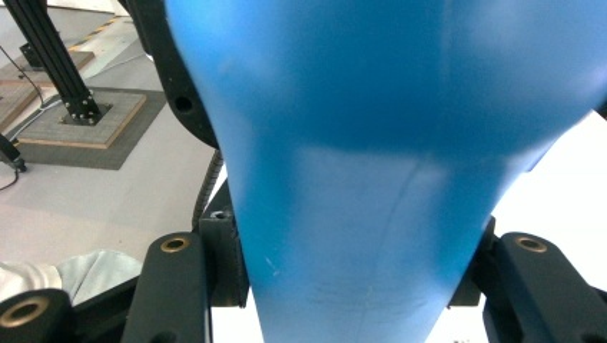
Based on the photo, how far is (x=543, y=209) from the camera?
340mm

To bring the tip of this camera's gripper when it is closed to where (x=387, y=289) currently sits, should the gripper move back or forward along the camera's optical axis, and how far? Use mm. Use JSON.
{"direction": "back", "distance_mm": 46}

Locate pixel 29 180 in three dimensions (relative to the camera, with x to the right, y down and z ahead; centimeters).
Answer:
(-106.5, 3.8, 120.2)

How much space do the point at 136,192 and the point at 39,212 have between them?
0.326 metres

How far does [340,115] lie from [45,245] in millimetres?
1327

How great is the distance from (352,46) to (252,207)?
3.5 centimetres

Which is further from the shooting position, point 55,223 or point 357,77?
point 55,223

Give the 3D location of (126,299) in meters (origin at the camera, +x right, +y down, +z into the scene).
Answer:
(-0.039, 0.028, 0.068)

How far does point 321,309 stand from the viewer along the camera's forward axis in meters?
0.072

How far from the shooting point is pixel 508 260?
65mm

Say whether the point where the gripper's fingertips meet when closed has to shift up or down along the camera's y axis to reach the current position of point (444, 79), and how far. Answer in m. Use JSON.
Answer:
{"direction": "up", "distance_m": 0.018}

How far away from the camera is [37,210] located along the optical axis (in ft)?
3.646

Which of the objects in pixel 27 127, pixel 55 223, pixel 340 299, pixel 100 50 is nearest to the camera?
pixel 340 299

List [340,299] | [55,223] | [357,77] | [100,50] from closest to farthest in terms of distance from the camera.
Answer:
[357,77] → [340,299] → [55,223] → [100,50]

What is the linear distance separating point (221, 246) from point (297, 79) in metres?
0.052

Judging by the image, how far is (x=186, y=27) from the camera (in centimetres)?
4.0

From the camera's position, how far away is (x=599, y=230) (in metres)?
0.321

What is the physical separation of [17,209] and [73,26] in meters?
1.764

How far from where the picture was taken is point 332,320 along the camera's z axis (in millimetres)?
75

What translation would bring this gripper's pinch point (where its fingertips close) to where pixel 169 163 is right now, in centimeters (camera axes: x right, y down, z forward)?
(-56.3, -3.7, 117.7)

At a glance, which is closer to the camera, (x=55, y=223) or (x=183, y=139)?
(x=55, y=223)

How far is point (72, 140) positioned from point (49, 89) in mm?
526

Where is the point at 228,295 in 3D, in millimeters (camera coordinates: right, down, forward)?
(-19, 31, 78)

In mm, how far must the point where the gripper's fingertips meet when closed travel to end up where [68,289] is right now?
413

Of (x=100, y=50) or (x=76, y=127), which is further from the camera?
(x=100, y=50)

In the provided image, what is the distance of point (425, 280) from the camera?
6.7cm

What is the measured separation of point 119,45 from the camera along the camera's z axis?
2.032 m
